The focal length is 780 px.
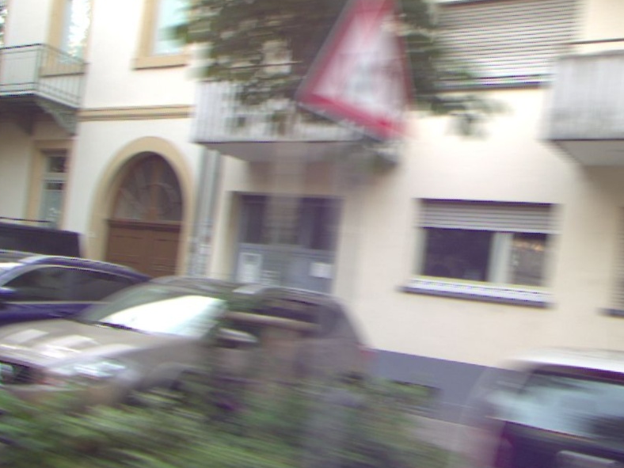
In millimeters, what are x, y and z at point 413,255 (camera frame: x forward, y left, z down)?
(11253, -1485, 297)

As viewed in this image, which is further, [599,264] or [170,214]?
[170,214]

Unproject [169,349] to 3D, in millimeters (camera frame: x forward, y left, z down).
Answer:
(6423, 1139, 904)

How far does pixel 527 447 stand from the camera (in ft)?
11.5

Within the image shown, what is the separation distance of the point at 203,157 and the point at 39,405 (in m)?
9.14

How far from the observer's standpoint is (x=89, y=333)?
6.58 metres

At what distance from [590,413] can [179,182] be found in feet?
34.8

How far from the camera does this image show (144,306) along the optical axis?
23.5 feet

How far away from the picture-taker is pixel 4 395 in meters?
5.88

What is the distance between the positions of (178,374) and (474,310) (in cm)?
574

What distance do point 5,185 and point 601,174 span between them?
12.6m

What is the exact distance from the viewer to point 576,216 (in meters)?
9.68

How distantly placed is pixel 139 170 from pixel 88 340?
10491 millimetres

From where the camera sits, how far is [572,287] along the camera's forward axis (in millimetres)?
9587

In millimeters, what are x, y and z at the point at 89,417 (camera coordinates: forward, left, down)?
(4848, 1344, 1082)

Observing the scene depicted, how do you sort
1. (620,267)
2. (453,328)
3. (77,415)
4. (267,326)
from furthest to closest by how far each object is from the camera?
(453,328) > (620,267) > (77,415) > (267,326)

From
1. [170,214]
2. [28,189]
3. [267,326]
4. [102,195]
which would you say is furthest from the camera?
[28,189]

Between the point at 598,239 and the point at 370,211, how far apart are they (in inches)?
136

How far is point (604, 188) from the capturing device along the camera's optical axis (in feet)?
31.1

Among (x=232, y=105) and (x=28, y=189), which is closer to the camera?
(x=232, y=105)

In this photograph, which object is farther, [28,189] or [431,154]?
[28,189]

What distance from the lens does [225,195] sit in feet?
44.4

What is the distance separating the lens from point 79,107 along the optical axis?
16.2 m
